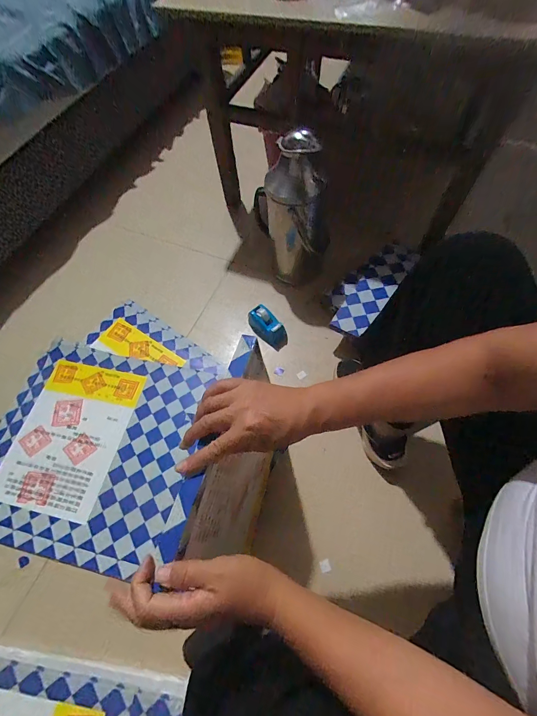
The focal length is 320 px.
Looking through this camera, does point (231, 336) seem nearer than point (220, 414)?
No

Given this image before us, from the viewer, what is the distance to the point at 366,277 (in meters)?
0.864

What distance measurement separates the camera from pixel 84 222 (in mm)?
1341

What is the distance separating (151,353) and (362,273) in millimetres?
616

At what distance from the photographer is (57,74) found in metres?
0.989

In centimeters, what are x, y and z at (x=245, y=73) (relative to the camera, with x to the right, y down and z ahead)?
(-6.7, -82.5, 93.9)

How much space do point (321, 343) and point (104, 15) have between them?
1312mm

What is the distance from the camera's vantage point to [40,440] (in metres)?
0.804

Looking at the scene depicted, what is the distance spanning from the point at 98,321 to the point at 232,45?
0.903 m

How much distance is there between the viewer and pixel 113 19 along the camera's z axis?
3.560 ft

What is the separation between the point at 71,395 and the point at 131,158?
90.0cm

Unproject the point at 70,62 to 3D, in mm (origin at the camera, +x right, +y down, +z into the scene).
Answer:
(-597, -891, 976)

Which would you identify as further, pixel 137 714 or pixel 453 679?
pixel 137 714

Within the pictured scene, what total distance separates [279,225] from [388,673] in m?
0.877

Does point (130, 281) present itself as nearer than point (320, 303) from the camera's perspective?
No

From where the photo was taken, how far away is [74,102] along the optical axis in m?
1.051

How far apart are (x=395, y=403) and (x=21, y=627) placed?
815 millimetres

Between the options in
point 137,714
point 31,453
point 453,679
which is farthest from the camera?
point 31,453

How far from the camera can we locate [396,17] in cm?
61.3

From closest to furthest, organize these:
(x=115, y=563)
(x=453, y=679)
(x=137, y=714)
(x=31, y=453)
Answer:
(x=453, y=679) → (x=137, y=714) → (x=115, y=563) → (x=31, y=453)

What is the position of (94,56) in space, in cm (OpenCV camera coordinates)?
(-52.9, -92.0, 98.8)

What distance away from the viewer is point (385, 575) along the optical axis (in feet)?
2.097

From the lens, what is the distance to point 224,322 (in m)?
0.948
